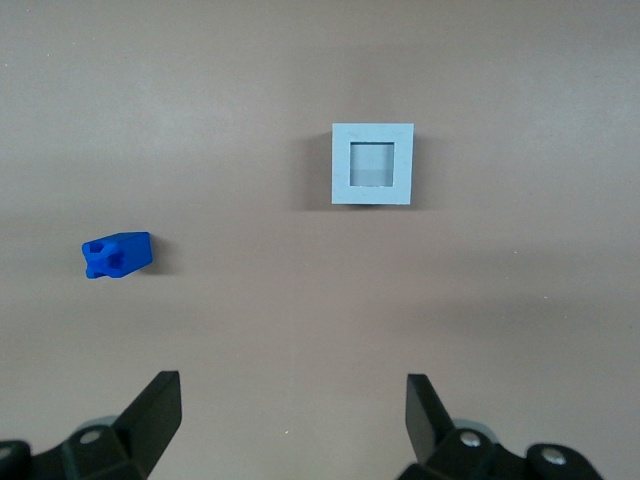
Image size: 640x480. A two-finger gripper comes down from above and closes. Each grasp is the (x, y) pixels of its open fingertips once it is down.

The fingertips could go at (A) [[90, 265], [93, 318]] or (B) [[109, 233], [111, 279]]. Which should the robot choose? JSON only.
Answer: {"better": "B", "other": "slips"}

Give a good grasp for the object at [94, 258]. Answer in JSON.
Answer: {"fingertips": [[85, 231], [136, 281]]}

